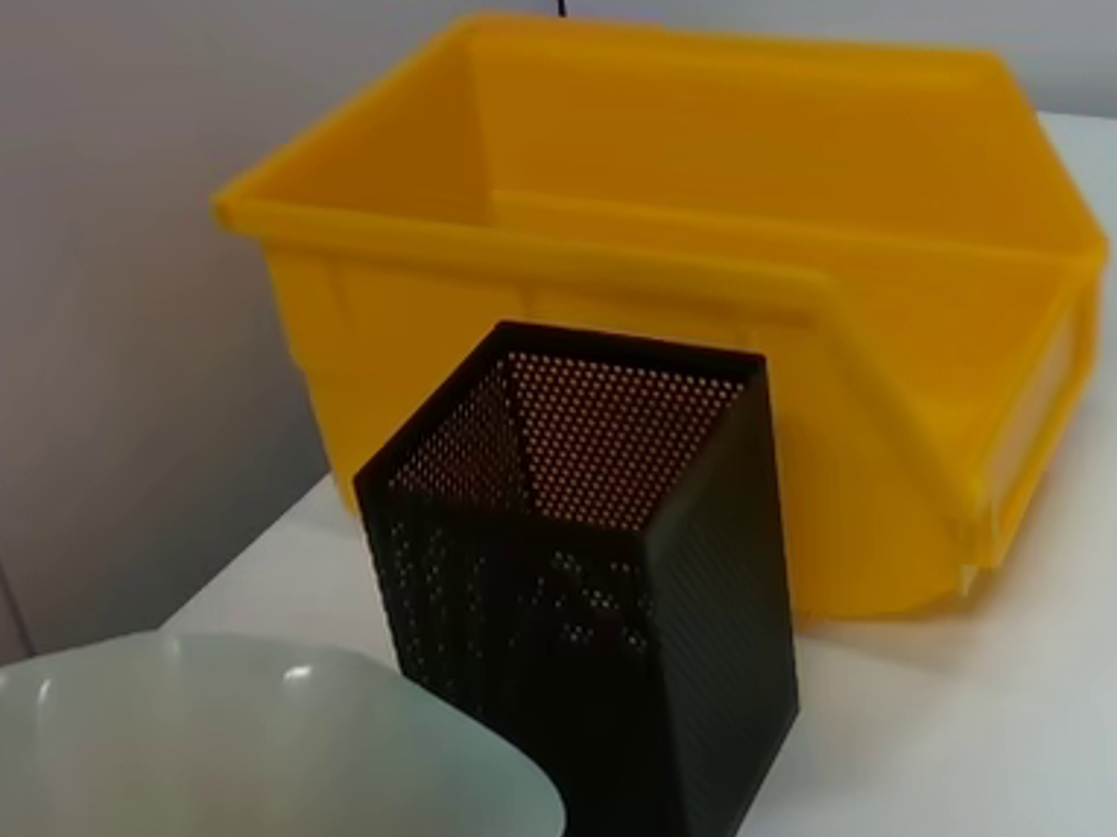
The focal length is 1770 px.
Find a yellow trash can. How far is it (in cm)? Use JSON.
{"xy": [861, 215], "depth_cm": 55.2}
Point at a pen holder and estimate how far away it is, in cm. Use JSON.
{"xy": [600, 648], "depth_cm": 37.6}
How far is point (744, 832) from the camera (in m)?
0.430
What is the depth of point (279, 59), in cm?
63.0
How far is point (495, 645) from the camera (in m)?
0.390
